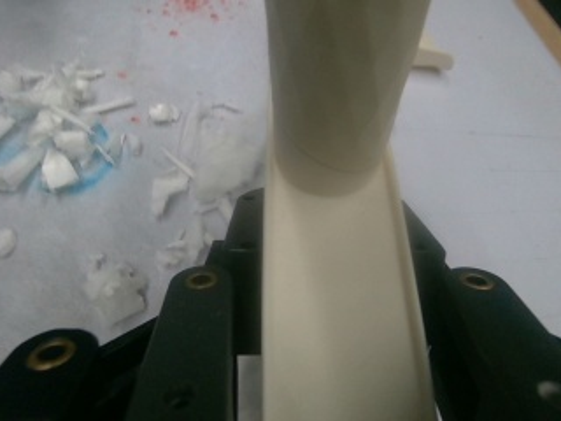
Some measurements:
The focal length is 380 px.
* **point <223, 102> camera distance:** 0.198 metres
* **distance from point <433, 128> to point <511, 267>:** 0.094 metres
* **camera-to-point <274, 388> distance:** 0.063 metres
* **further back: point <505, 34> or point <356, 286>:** Point <505, 34>
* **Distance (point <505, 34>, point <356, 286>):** 0.369 metres
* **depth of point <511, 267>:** 0.197 metres
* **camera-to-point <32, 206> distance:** 0.145 metres
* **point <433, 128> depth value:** 0.238 metres
